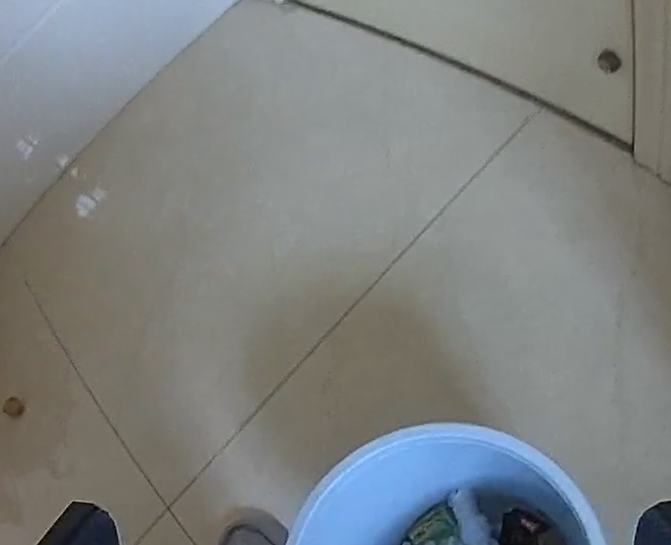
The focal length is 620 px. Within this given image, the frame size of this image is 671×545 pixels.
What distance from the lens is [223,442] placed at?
0.84m

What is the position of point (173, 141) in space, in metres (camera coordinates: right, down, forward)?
(-0.325, -0.267, 1.205)

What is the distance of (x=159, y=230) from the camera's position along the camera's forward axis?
1.09m

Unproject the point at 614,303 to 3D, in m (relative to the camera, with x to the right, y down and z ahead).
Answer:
(0.358, 0.036, 0.743)

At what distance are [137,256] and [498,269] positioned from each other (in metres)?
0.63

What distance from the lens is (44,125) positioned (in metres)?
1.22

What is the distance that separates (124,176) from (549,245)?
833 mm

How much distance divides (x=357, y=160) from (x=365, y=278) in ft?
0.73

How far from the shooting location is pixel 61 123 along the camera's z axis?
4.104 ft

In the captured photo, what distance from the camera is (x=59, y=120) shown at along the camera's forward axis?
1243 mm

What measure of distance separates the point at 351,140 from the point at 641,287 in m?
0.53

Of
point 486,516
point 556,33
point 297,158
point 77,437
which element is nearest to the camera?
point 486,516

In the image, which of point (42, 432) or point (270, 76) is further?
point (270, 76)

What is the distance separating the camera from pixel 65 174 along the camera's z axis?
51.15 inches

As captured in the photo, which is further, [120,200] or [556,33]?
[120,200]

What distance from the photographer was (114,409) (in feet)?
3.08

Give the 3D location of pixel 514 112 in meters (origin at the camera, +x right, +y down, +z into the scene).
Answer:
(0.281, -0.258, 0.942)

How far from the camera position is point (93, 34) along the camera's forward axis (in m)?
1.19

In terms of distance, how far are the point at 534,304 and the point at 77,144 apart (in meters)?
1.05

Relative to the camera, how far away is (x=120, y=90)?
1309 millimetres

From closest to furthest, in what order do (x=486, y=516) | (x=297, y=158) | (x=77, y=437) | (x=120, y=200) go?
(x=486, y=516), (x=77, y=437), (x=297, y=158), (x=120, y=200)

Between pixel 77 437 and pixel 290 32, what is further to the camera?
pixel 290 32

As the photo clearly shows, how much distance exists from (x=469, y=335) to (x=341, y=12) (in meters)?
0.74
